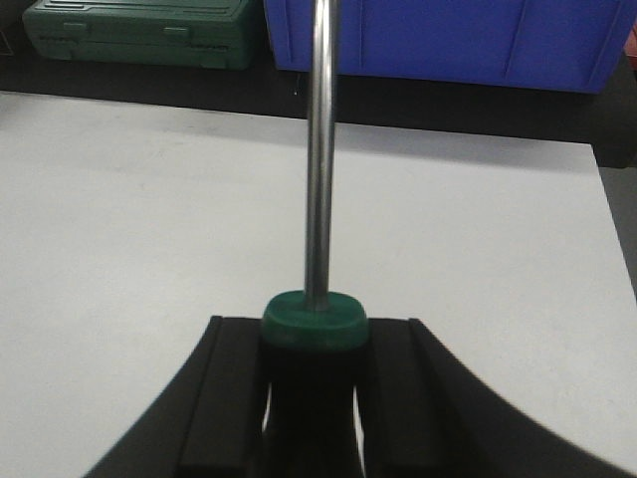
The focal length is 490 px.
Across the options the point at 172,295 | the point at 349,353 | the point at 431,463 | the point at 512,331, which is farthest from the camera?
the point at 172,295

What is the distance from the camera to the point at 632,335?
1.455ft

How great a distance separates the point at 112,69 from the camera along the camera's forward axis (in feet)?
2.497

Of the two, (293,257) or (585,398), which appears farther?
(293,257)

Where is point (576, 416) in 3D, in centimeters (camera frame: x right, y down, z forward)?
(20.6, 15.4, 39.4)

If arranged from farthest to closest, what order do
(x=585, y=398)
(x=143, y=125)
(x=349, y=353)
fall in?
(x=143, y=125) → (x=585, y=398) → (x=349, y=353)

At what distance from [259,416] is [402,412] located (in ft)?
0.082

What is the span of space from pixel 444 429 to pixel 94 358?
1.438 feet

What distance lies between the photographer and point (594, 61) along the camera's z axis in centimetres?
61.0

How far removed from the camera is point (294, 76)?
0.718 meters

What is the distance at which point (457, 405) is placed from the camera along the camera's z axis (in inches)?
3.02

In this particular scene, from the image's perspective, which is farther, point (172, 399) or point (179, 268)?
point (179, 268)

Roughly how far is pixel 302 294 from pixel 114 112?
702 millimetres

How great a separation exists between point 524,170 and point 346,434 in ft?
1.884

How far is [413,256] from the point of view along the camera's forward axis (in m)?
0.517

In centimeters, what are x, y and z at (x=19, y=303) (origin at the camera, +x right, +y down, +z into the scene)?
(-29.4, 8.0, 49.4)

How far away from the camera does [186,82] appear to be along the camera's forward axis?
2.423 ft

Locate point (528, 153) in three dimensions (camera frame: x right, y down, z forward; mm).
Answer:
(268, -87, 628)

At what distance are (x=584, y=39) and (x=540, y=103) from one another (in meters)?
0.089

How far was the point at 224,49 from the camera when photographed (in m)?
0.708

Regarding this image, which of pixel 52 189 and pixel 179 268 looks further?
pixel 52 189

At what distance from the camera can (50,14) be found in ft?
2.378
